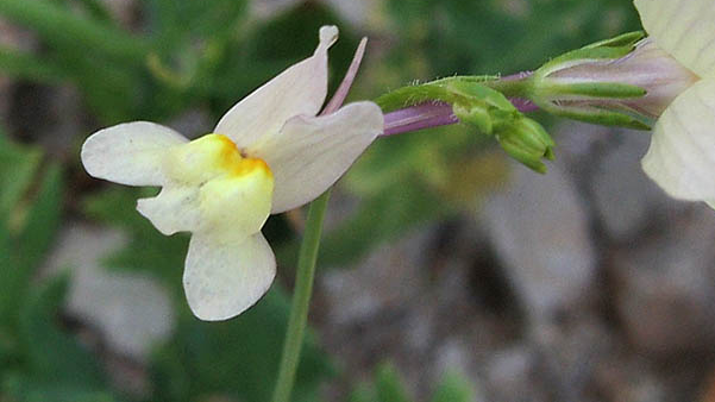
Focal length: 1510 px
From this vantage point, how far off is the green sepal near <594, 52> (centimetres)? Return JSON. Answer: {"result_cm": 7.0}
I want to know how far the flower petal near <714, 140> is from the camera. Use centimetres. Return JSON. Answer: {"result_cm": 6.4}
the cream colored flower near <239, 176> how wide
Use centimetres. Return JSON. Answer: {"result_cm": 1.1}
